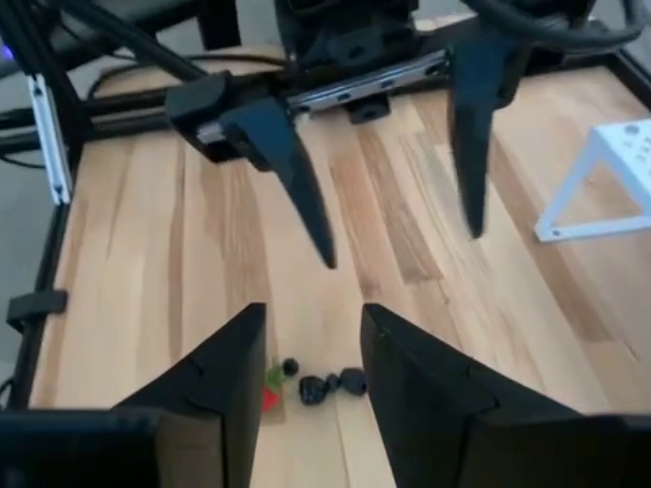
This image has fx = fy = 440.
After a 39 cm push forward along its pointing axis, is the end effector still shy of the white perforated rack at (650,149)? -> No
